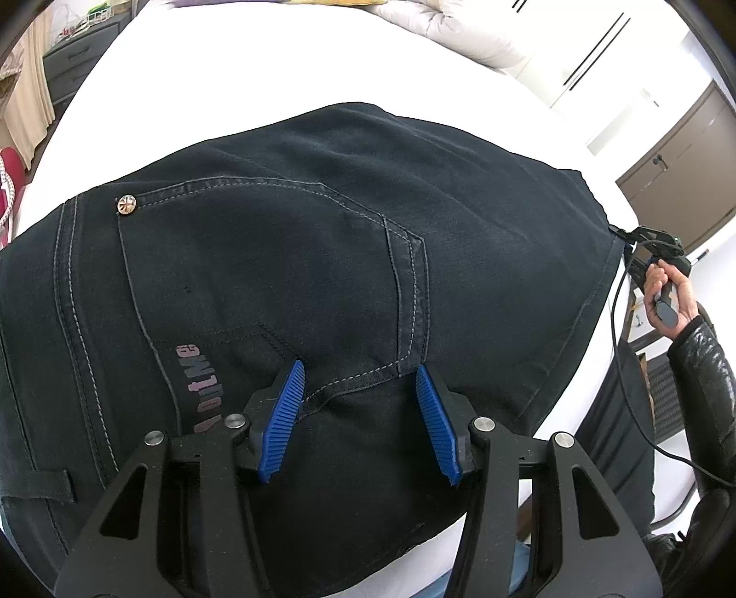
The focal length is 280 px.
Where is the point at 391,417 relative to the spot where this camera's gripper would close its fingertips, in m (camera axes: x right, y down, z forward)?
(0.015, 0.021, -0.005)

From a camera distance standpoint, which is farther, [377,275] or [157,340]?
[377,275]

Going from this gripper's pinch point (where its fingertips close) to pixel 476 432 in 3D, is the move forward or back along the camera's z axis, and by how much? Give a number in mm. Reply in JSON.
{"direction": "back", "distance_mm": 57}

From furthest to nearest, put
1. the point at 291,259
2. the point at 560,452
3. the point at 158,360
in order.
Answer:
1. the point at 291,259
2. the point at 158,360
3. the point at 560,452

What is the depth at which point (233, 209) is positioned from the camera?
142 mm

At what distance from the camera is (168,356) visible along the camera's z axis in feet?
0.344

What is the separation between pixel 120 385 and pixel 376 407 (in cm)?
12.2

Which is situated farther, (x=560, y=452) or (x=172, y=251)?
(x=172, y=251)

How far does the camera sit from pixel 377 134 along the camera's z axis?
0.214 m

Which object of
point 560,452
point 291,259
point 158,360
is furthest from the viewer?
point 291,259

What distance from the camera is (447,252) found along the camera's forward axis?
6.96 inches

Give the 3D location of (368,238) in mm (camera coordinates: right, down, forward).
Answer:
(4, -34, 161)

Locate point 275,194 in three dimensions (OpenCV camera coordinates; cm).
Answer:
(-4.9, -5.9, 15.2)

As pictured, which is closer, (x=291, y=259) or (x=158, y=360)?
(x=158, y=360)

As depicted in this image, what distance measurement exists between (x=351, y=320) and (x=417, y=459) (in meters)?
0.075

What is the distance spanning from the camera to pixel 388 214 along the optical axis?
17.5 centimetres

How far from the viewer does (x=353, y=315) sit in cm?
14.0

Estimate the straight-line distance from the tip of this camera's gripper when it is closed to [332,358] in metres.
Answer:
0.015

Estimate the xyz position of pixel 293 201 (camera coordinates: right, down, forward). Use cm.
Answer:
(-3.8, -5.5, 15.4)

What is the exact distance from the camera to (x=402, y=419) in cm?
12.7

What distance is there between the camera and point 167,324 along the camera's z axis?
0.110m

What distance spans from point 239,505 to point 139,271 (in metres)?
0.125

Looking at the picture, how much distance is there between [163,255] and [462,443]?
0.155m

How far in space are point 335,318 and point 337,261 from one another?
0.099ft

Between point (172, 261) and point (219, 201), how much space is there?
4.3cm

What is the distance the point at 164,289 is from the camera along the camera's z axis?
0.380 ft

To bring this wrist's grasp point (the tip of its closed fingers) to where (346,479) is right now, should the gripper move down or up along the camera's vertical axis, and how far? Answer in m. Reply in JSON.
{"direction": "down", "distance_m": 0.044}
